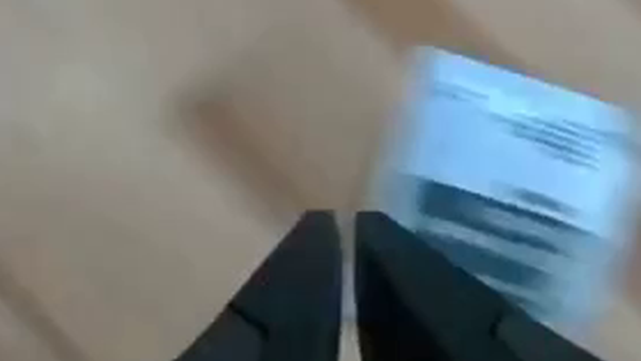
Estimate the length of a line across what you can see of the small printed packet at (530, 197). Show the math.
Actual size ≈ 5.7 cm
Endpoints: (386, 146), (631, 233)
Size in pixels = sqrt((631 - 386)^2 + (233 - 146)^2) = 260 px
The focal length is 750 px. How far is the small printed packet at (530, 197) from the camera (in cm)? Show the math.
Depth = focal length * actual size / size in pixels = 750 * 5.7 / 260 = 16.4 cm
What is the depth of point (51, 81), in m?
0.145
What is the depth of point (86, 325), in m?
0.145
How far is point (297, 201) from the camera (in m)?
0.150
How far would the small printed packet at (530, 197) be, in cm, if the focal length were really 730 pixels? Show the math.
Depth = focal length * actual size / size in pixels = 730 * 5.7 / 260 = 16.0 cm
